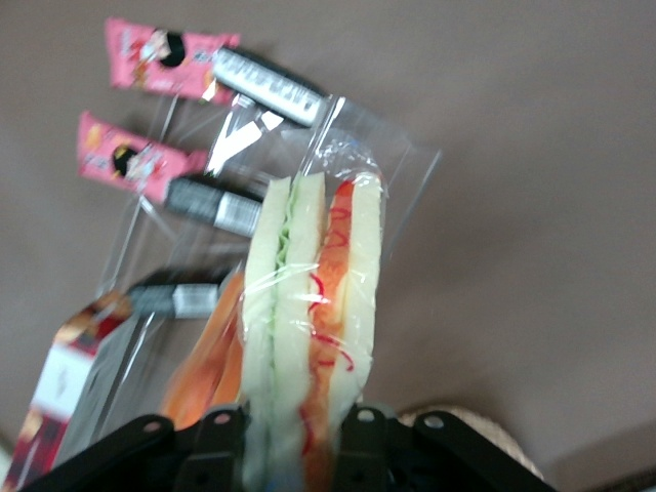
Has the sandwich at (313, 297) got more than 30 centimetres of space between it and the camera?

Nope

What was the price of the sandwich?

The photo does not show its price, so it cannot be told.

Estimate the distance that separates the spot at (167, 345) and the sandwich at (313, 297). I need it in centimetres.

41.1

At what distance from the camera does the spot at (299, 144) appear, in centimetres?

40.0

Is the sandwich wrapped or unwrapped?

Wrapped in clear plastic

What depth does the camera see the spot at (453, 290) at, in centimetres?

42.6

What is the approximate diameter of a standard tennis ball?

About 6.7 centimetres

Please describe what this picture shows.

A black gripper is positioned at a sandwich in clear plastic, with two pink packets, dark items bearing white labels, an orange object and a red and white box beside it on a plain greyish-brown surface.

